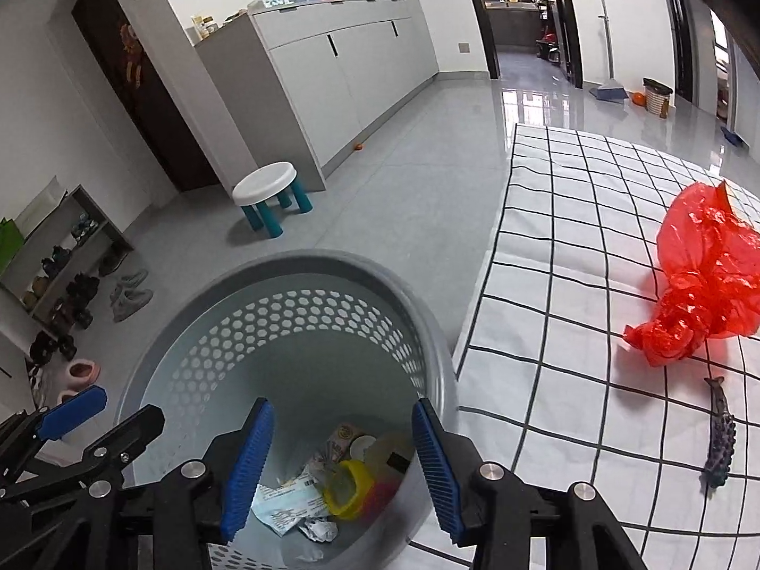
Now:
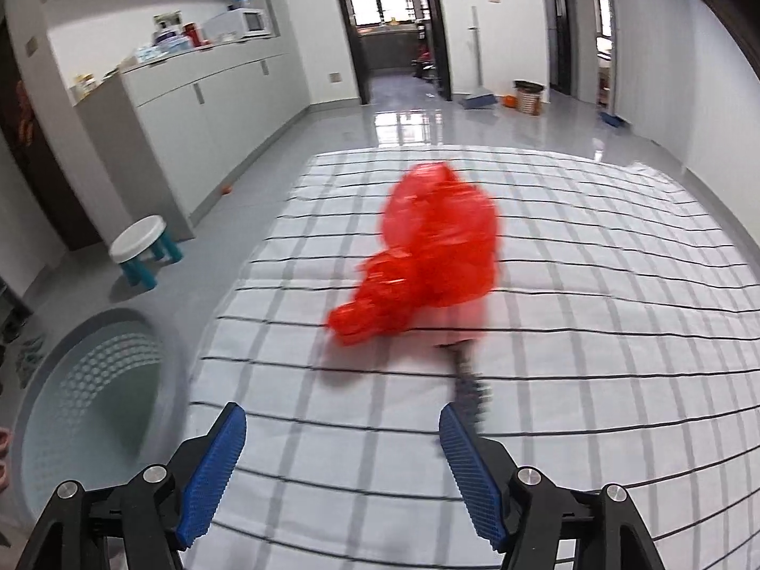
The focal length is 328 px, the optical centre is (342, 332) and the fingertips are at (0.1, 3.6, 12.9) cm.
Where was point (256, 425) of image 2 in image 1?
[555, 447]
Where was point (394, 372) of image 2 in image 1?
[677, 401]
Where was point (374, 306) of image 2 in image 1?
[691, 332]
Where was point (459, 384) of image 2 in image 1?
[719, 422]
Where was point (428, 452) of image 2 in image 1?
[696, 488]
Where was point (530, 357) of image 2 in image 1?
[749, 402]
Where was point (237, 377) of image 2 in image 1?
[529, 383]
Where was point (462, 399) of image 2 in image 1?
[723, 438]
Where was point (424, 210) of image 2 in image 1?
[712, 237]
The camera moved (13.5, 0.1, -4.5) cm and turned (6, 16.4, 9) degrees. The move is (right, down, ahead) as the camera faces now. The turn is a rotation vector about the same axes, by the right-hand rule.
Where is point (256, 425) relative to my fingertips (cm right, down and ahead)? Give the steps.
Match in image 1: (555, 447)
Lens distortion: too large to triangulate
Estimated depth ~ 20.3 cm
Right of the camera ~ -5.6 cm
Down from the camera ~ 6.1 cm
From the fingertips = (right, down, depth) - fingertips = (-5.6, 6.1, 20.3) - (0.1, 3.6, 12.9) = (-5.7, 2.5, 7.4) cm
Is that point where the fingertips would close? no
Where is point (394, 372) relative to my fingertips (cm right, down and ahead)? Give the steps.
Match in image 1: (677, 401)
Lens distortion: too large to triangulate
Estimated depth ~ 21.0 cm
Right of the camera = (x - centre x) * depth / focal length = (394 - 342) * 21.0 / 328 = 3.3 cm
Down from the camera = (y - centre y) * depth / focal length = (372 - 332) * 21.0 / 328 = 2.6 cm
From the fingertips = (right, down, depth) - fingertips = (3.3, 2.6, 21.0) - (0.1, 3.6, 12.9) = (3.2, -1.0, 8.1) cm
Is that point where the fingertips would close? no
